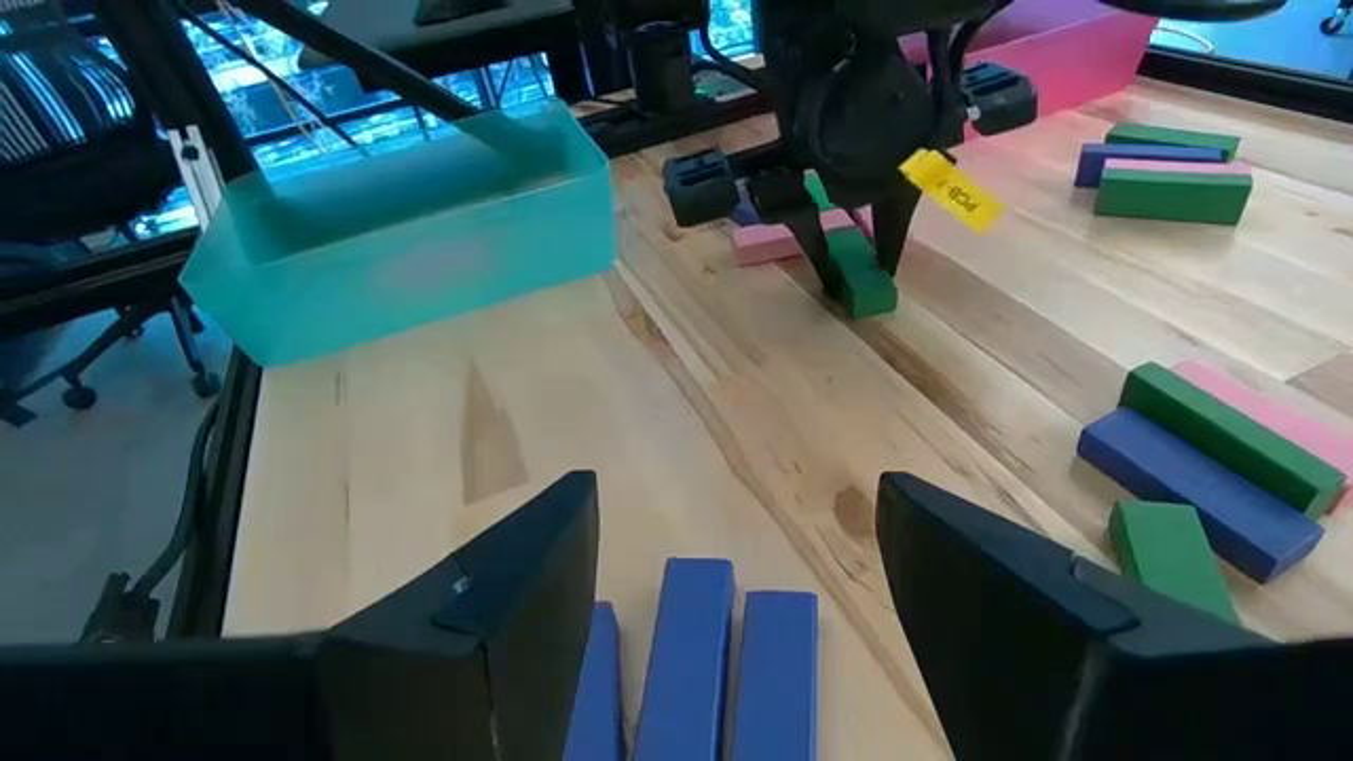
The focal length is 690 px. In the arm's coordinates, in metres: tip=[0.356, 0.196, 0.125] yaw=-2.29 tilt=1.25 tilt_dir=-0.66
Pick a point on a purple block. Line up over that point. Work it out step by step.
Purple block: pixel (1261, 531)
Going straight down, the gripper lands: below the picture
Error right in the picture ≈ 0.158 m
Error up in the picture ≈ 0.071 m
Picture right, in the arm's axes = (cos(yaw), sin(yaw)) = (cos(-2.29), sin(-2.29)) = (-0.659, -0.752)
Picture up, in the arm's axes = (-sin(yaw), cos(yaw)) = (0.752, -0.659)
Move = error right · picture right + error up · picture up = 0.158 · (-0.659, -0.752) + 0.071 · (0.752, -0.659) = (-0.051, -0.166) m
New position = tip + move = (0.356, 0.196) + (-0.051, -0.166) = (0.305, 0.030) m
Distance to move = √((-0.051)² + (-0.166)²) = 0.174 m
Lined up to begin with (within 0.02 m)? 0.174 ≥ 0.02, so no
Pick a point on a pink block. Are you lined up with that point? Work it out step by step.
Pink block: pixel (1322, 434)
Going straight down, the gripper lands: below the picture
Error right in the picture ≈ 0.205 m
Error up in the picture ≈ 0.112 m
Picture right, in the arm's axes = (cos(yaw), sin(yaw)) = (cos(-2.29), sin(-2.29)) = (-0.659, -0.752)
Picture up, in the arm's axes = (-sin(yaw), cos(yaw)) = (0.752, -0.659)
Move = error right · picture right + error up · picture up = 0.205 · (-0.659, -0.752) + 0.112 · (0.752, -0.659) = (-0.051, -0.228) m
New position = tip + move = (0.356, 0.196) + (-0.051, -0.228) = (0.305, -0.032) m
Distance to move = √((-0.051)² + (-0.228)²) = 0.234 m
Lined up (within 0.02 m)? 0.234 ≥ 0.02, so no
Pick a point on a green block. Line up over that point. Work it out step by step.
Green block: pixel (1168, 400)
Going straight down, the gripper lands: below the picture
Error right in the picture ≈ 0.156 m
Error up in the picture ≈ 0.129 m
Picture right, in the arm's axes = (cos(yaw), sin(yaw)) = (cos(-2.29), sin(-2.29)) = (-0.659, -0.752)
Picture up, in the arm's axes = (-sin(yaw), cos(yaw)) = (0.752, -0.659)
Move = error right · picture right + error up · picture up = 0.156 · (-0.659, -0.752) + 0.129 · (0.752, -0.659) = (-0.006, -0.202) m
New position = tip + move = (0.356, 0.196) + (-0.006, -0.202) = (0.350, -0.006) m
Distance to move = √((-0.006)² + (-0.202)²) = 0.202 m
Lined up to begin with (within 0.02 m)? 0.202 ≥ 0.02, so no
